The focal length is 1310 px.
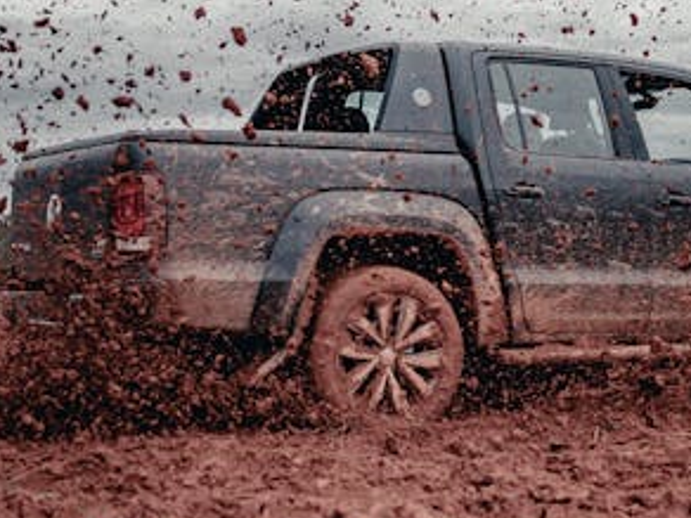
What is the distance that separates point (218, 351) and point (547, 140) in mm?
2176

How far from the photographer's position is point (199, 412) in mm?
6550

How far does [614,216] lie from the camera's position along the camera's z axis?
7.17m

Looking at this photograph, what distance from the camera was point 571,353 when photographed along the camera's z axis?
277 inches

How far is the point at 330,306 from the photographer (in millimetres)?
6417

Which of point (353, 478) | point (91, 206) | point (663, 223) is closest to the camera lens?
point (353, 478)

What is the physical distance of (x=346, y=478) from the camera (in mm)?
5149

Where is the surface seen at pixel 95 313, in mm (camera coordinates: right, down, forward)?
(-1141, 250, 6068)

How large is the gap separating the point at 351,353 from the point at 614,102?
2253 millimetres

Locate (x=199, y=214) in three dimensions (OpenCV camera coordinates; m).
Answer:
(-0.66, -0.21, 6.02)

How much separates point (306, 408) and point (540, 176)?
1.79m

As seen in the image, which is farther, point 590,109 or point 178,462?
point 590,109

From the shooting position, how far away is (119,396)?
20.8 ft

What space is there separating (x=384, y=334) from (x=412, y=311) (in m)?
0.19

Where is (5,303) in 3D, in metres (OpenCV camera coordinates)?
(-1.75, 0.23, 6.86)

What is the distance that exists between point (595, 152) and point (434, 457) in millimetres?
2387

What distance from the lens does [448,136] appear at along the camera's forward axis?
6.79 metres

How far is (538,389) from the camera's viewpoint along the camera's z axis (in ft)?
24.8

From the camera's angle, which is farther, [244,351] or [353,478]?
[244,351]

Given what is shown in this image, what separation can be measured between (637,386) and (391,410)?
1790mm

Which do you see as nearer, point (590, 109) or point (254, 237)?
point (254, 237)

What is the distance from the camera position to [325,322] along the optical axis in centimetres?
641

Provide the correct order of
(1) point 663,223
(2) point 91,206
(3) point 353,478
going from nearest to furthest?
(3) point 353,478 → (2) point 91,206 → (1) point 663,223
